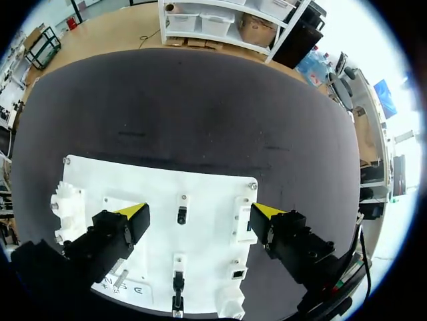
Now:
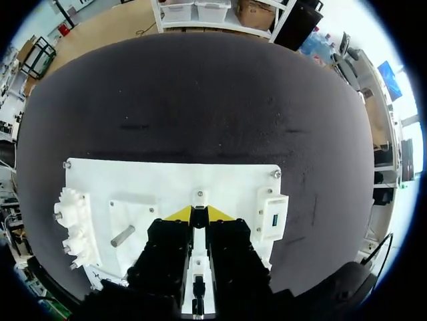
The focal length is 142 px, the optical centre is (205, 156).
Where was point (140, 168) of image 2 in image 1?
[133, 171]
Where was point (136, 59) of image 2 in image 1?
[138, 69]
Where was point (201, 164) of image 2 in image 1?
[186, 171]
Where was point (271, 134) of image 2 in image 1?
[251, 150]
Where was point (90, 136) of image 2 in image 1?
[90, 137]
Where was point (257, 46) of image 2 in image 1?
[249, 68]
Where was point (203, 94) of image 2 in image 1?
[194, 110]
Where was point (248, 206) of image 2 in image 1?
[226, 211]
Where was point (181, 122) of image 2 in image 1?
[172, 134]
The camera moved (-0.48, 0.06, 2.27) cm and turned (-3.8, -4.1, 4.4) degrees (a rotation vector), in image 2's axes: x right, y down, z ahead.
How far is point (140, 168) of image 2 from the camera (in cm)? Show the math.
In image 1: (133, 171)
Lens distortion: too large to triangulate
Depth ≈ 14.0 cm
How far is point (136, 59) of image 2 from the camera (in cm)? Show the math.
In image 1: (138, 69)
Lens distortion: too large to triangulate
Depth ≈ 16.0 cm
